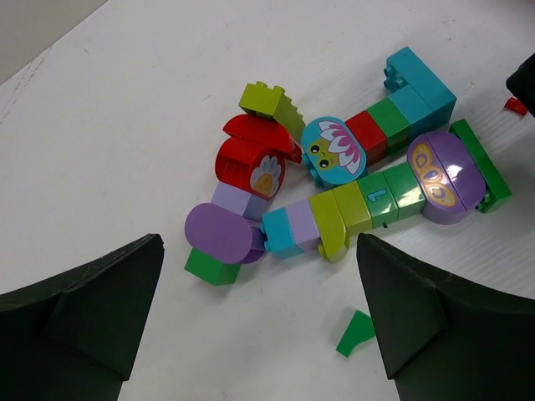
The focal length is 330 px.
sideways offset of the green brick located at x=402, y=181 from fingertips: right by 10 cm
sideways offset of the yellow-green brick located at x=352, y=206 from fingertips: right by 7 cm
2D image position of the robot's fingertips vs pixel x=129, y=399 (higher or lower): higher
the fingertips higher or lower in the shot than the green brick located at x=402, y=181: lower
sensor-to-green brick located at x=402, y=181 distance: 23 cm
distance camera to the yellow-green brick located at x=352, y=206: 24 cm
